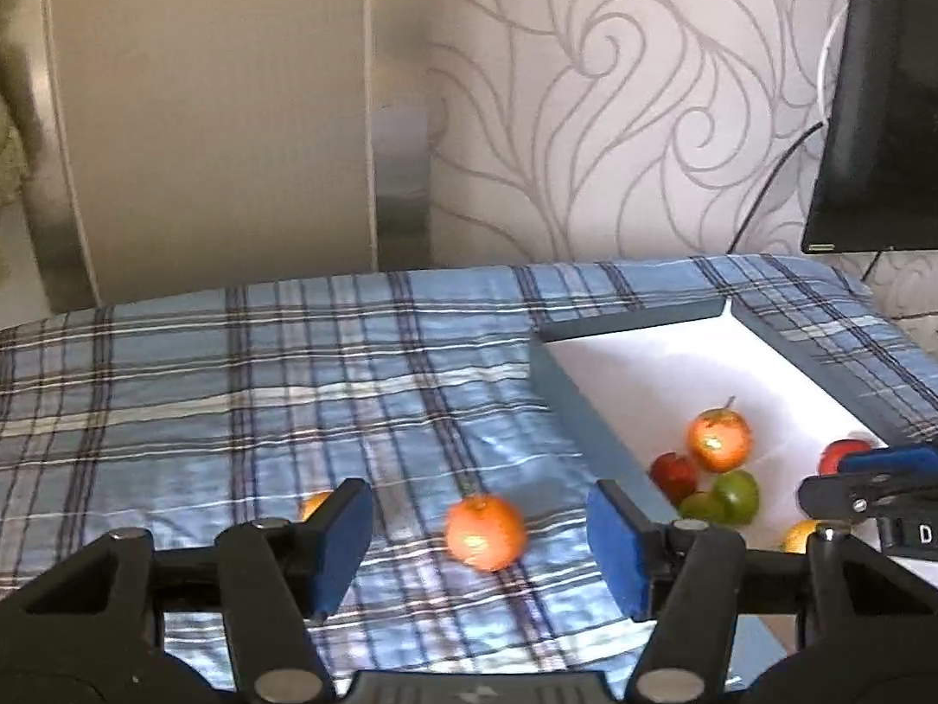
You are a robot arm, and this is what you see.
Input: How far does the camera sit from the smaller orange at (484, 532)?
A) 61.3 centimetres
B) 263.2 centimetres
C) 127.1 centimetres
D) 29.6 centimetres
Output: D)
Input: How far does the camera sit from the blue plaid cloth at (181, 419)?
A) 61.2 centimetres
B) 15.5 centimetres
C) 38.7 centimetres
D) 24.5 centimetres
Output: C)
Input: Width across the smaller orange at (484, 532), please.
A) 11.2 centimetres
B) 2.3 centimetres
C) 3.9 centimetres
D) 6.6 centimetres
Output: C)
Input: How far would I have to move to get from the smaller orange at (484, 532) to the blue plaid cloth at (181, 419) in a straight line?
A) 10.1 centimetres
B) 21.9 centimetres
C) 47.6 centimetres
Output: B)
